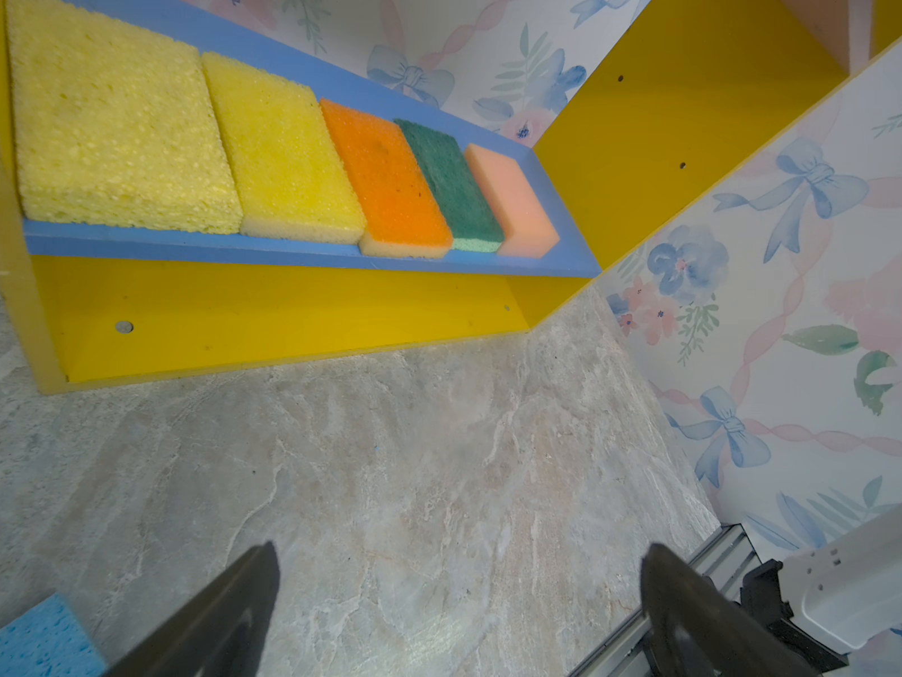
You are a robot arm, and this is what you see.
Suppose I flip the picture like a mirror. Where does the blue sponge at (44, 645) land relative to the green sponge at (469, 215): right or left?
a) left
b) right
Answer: b
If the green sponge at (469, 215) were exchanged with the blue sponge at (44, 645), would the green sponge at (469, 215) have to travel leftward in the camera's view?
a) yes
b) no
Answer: a
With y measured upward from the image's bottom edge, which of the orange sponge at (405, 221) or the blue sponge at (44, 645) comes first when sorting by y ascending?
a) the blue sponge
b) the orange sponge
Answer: a
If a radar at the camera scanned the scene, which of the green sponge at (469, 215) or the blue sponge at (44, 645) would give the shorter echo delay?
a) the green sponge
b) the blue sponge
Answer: b
